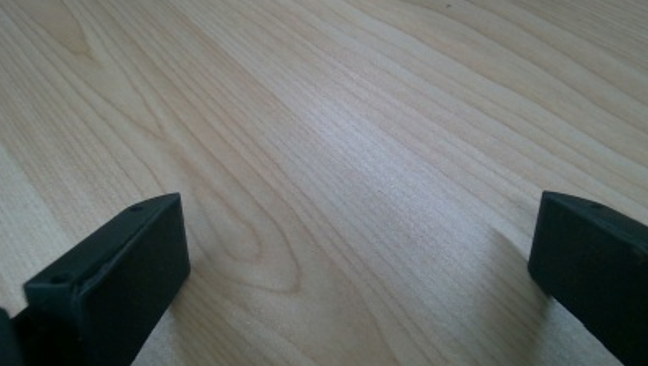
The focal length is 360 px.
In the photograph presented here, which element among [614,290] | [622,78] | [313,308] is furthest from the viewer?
[622,78]

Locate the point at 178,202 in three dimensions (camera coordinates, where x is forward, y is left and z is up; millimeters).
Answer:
(76, 31, -4)

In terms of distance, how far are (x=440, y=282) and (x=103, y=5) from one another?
0.518ft

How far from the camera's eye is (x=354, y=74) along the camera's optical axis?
0.404ft

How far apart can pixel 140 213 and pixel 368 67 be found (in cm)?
8.9

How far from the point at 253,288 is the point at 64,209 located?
5.9cm

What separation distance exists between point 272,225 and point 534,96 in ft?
0.321

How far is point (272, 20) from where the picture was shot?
135 mm

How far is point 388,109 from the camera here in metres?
0.116

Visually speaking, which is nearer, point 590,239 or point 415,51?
point 590,239

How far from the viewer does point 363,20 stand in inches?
5.34

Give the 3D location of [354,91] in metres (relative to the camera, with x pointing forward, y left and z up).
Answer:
(0.119, -0.010, 0.031)

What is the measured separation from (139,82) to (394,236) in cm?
9.9

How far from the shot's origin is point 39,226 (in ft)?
0.318

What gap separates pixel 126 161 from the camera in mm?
106

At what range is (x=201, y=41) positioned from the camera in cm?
12.9

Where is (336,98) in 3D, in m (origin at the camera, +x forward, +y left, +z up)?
(0.118, -0.004, 0.028)

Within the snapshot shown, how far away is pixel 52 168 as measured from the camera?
0.344ft

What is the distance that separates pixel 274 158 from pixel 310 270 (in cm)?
3.6

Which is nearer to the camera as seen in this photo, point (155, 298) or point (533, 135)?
point (155, 298)

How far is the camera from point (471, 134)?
0.113 metres

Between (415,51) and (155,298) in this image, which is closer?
(155,298)

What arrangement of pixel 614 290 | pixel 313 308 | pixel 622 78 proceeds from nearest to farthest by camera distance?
pixel 614 290
pixel 313 308
pixel 622 78
